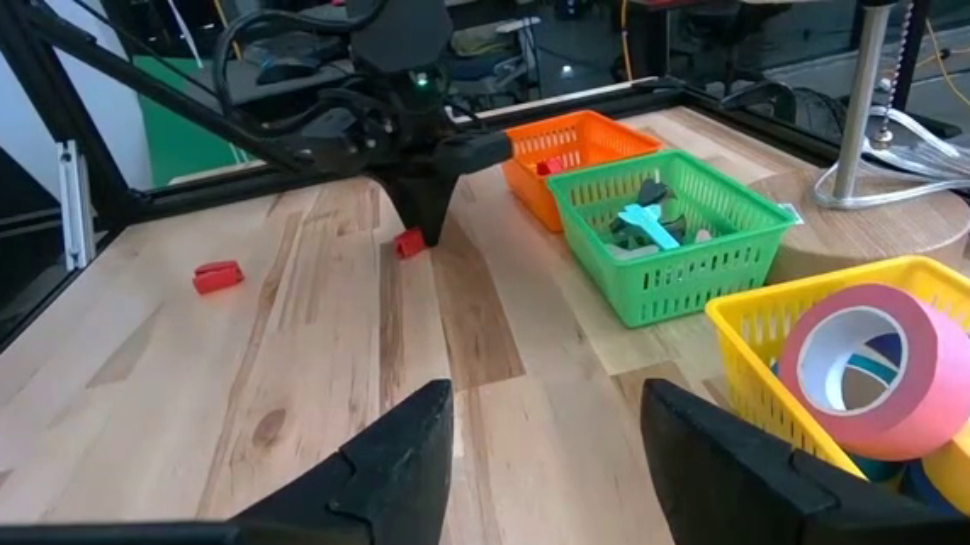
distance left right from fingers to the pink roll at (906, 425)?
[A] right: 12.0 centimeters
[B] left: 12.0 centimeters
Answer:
[A]
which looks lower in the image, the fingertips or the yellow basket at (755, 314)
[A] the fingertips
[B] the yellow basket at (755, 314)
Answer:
[A]
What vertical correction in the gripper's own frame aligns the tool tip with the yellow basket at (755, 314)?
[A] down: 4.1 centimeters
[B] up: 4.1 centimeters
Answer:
[A]
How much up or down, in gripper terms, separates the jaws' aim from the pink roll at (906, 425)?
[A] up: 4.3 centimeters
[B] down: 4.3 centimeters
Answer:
[B]
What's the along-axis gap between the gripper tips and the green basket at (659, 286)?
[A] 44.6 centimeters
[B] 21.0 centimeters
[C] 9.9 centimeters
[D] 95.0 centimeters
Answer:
[B]
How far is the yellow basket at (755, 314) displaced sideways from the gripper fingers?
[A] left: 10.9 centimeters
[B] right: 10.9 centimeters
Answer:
[B]
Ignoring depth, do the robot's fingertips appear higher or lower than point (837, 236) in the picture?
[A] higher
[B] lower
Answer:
[B]
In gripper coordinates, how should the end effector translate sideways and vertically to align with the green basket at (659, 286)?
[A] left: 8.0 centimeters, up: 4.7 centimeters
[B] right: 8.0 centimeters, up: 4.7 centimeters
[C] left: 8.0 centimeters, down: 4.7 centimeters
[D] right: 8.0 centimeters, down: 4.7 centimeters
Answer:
[D]
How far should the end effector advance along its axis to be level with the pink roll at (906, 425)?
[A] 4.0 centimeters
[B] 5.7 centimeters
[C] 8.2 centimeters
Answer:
[B]
